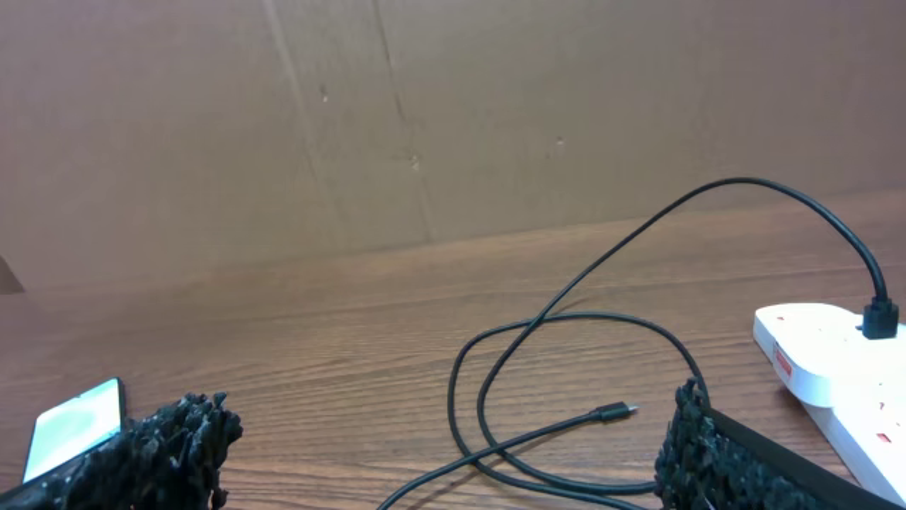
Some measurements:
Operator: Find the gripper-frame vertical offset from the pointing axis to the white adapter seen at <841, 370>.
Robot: 3.6 inches down
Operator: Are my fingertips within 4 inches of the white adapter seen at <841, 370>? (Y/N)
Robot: N
